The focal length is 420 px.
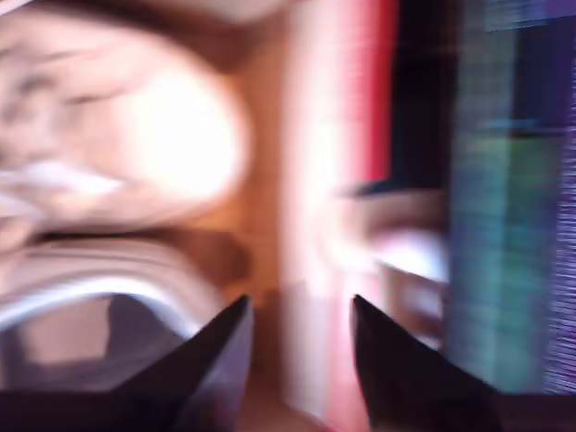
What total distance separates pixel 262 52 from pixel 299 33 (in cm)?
3.7

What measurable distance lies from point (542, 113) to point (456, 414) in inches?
6.29

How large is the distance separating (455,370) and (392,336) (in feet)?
0.057

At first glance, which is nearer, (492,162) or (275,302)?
(492,162)

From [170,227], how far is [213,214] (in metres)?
0.026

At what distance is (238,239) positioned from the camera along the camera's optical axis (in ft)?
0.860

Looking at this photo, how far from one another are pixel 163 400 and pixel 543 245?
0.180 metres

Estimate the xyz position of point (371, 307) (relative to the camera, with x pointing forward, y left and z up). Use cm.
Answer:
(11.9, -2.3, -2.6)

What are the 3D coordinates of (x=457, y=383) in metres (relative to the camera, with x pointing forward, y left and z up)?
(0.081, -0.032, -0.032)

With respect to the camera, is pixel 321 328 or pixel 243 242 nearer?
pixel 321 328

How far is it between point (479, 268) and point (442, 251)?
0.020 meters

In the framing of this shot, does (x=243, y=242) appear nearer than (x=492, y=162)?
No

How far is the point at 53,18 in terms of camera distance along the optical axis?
0.650 ft

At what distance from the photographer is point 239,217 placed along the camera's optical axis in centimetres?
26.1

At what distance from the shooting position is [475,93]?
0.655 feet

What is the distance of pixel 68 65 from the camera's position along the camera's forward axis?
204 mm

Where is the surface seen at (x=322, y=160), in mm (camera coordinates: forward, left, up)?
(198, -16, 26)

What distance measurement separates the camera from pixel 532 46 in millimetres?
179

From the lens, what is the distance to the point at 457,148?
210 mm

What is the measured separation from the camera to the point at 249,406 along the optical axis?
0.224 m

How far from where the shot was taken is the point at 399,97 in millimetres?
191
